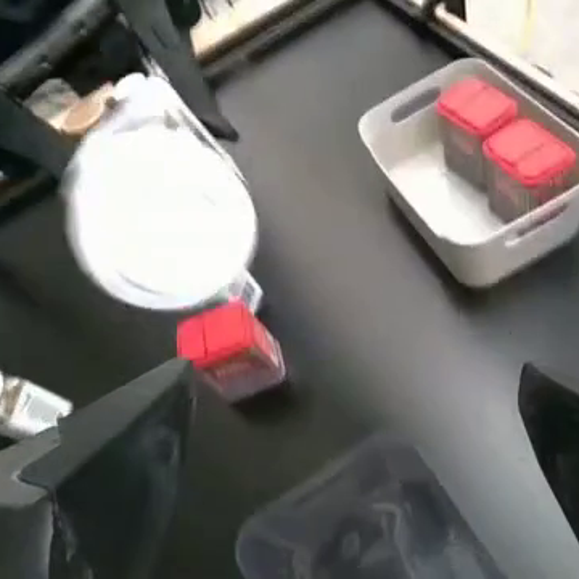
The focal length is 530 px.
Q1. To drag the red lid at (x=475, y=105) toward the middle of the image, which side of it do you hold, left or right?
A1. left

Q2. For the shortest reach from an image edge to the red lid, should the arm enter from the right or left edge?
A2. right

